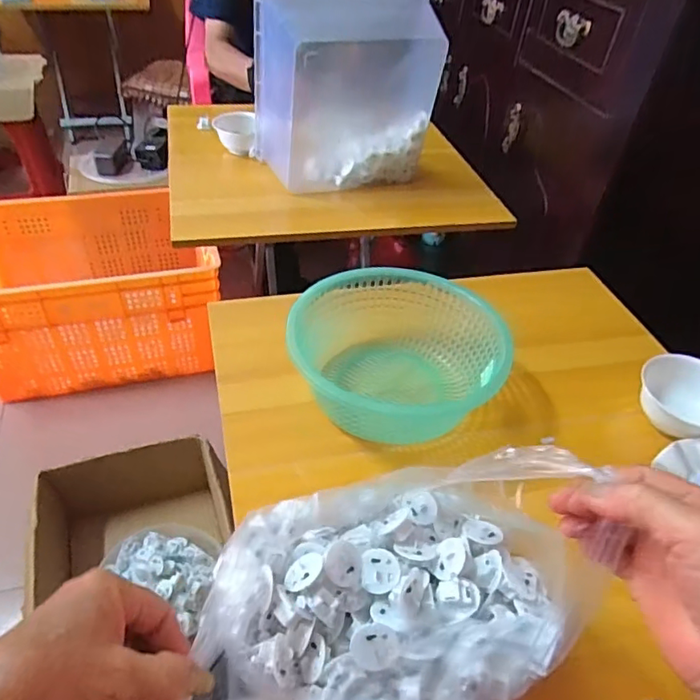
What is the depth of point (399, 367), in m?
0.578
